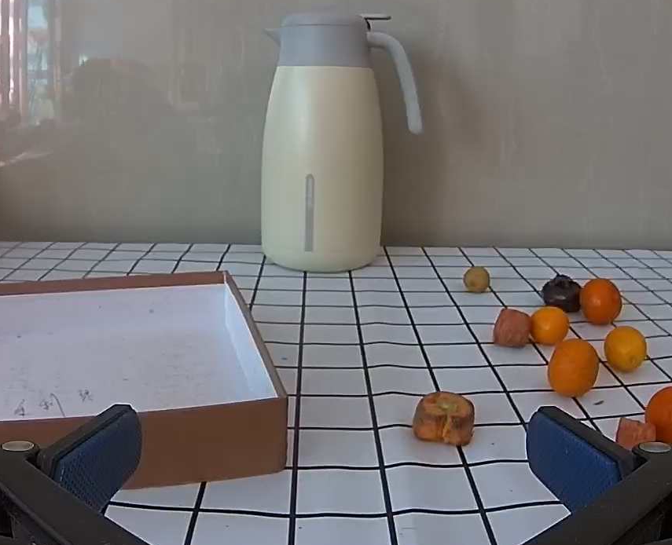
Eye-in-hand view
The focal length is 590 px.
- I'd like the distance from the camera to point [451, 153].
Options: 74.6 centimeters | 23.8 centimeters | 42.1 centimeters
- 74.6 centimeters
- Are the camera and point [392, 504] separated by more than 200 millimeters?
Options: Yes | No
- Yes
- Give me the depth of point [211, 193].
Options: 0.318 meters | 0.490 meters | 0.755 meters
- 0.755 meters
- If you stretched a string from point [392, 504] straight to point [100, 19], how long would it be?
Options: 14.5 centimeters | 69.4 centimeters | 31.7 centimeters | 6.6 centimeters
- 69.4 centimeters
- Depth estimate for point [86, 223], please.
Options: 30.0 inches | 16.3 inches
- 30.0 inches
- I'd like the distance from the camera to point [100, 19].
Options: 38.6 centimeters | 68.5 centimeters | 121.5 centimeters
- 68.5 centimeters
